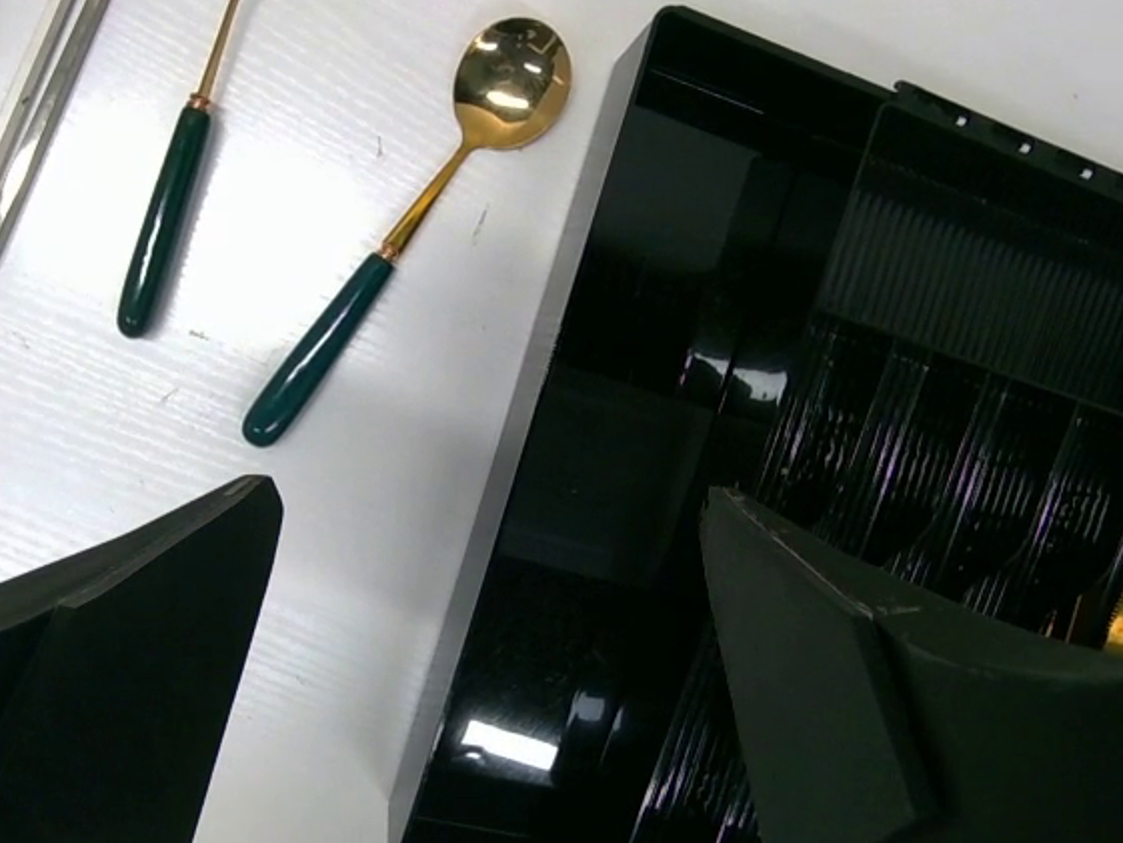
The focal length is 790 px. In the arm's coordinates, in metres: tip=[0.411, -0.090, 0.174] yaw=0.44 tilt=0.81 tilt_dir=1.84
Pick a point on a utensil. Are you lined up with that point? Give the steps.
Utensil: pixel (513, 69)
Going straight down, the gripper lands at: (428, 417)
Offset right in the picture ≈ 0.028 m
Offset up in the picture ≈ 0.125 m
Picture right, in the arm's axes = (cos(yaw), sin(yaw)) = (cos(0.44), sin(0.44)) = (0.905, 0.426)
Picture up, in the arm's axes = (-sin(yaw), cos(yaw)) = (-0.426, 0.905)
Move = offset right · picture right + offset up · picture up = 0.028 · (0.905, 0.426) + 0.125 · (-0.426, 0.905) = (-0.028, 0.125) m
Target = tip + move = (0.411, -0.090) + (-0.028, 0.125) = (0.383, 0.035) m
Length of the move = √((-0.028)² + 0.125²) = 0.128 m
Lined up (within 0.02 m)? 0.128 ≥ 0.02, so no
